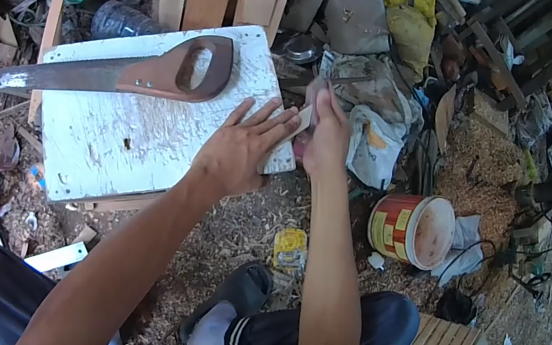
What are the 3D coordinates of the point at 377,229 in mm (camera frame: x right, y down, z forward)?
(290, 160, 864)

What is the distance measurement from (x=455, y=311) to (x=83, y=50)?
1.328 meters

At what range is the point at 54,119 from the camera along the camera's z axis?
349mm

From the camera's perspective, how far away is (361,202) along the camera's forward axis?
3.078 ft

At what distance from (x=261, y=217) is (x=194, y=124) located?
42.4 cm

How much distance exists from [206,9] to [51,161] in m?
0.583

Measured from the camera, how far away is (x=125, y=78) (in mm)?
373

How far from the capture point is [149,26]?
664 millimetres

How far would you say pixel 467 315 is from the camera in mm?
957

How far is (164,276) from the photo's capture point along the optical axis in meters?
0.709

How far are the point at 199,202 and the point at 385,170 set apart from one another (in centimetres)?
69.4

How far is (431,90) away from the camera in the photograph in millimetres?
1142

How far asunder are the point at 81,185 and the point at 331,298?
34.1cm

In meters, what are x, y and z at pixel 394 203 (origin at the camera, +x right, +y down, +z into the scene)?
(0.332, 0.088, 0.850)

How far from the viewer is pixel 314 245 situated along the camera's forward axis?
0.394 metres

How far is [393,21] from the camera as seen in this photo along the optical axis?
2.763 ft

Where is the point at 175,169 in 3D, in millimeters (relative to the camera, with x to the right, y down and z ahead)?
(-131, -3, 408)
